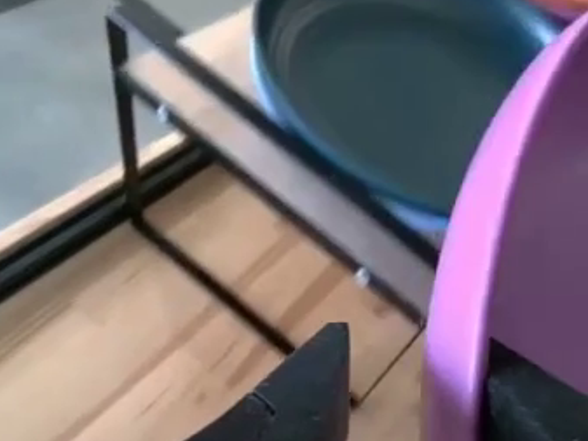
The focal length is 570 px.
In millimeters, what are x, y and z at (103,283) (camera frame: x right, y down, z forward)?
(-125, 42, 389)

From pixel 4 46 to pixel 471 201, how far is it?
1.907 meters

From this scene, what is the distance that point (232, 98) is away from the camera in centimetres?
25.4

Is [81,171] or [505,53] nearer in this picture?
[505,53]

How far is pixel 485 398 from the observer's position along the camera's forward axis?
0.079 m

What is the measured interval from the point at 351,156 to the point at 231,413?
0.586 feet

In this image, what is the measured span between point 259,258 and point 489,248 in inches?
13.48

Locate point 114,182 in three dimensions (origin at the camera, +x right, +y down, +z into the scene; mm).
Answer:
(-125, -27, 417)

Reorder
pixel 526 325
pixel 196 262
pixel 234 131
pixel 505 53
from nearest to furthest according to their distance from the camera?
pixel 526 325 → pixel 234 131 → pixel 505 53 → pixel 196 262

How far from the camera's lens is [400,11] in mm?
328

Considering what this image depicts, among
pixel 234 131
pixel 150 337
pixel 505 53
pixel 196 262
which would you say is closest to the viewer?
pixel 234 131

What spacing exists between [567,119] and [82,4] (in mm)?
2036

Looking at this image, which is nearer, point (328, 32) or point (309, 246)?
point (328, 32)

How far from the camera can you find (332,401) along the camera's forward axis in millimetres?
72

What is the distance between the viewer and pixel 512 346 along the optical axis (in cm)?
12.4

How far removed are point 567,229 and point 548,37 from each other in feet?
0.699

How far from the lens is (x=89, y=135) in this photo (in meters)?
1.586

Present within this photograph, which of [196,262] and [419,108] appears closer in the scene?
[419,108]

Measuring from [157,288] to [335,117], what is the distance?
0.620 ft

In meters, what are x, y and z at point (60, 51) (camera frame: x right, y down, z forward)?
(-0.679, -0.495, 1.763)

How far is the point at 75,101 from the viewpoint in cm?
165.2

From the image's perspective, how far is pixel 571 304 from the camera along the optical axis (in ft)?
0.469

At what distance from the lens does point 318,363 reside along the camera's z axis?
83 mm
